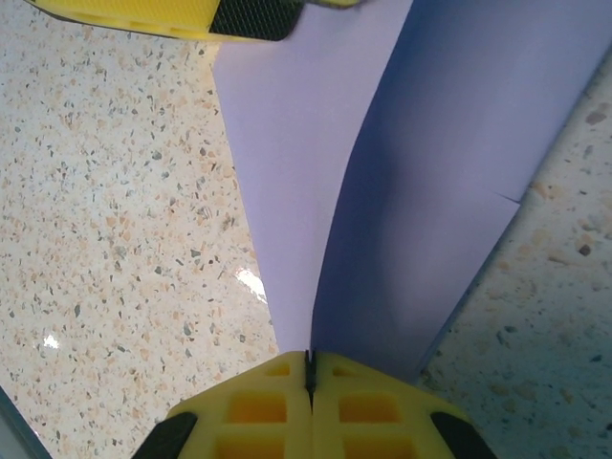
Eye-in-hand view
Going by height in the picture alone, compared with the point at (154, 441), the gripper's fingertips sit higher.
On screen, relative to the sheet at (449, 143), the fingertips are lower.
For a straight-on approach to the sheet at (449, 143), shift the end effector 1.2 inches right and 2.1 inches up.
